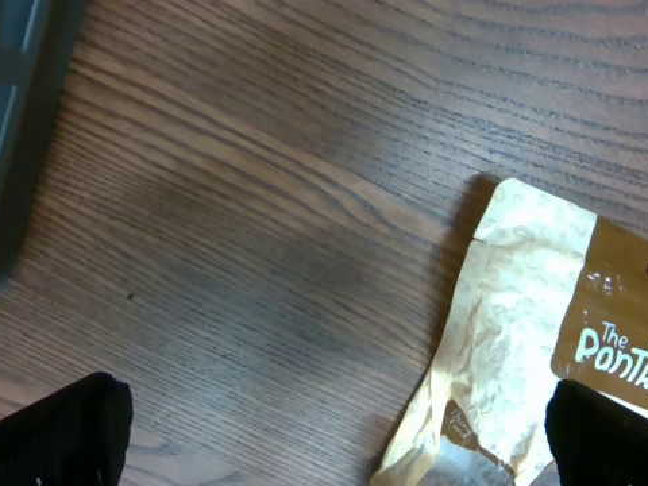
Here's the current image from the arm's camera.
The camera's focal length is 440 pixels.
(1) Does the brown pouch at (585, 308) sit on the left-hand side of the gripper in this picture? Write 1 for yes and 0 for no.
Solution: 0
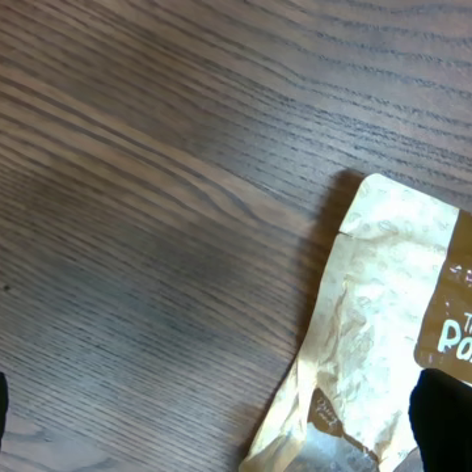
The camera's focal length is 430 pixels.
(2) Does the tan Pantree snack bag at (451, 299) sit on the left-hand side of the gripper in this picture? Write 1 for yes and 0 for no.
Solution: 0
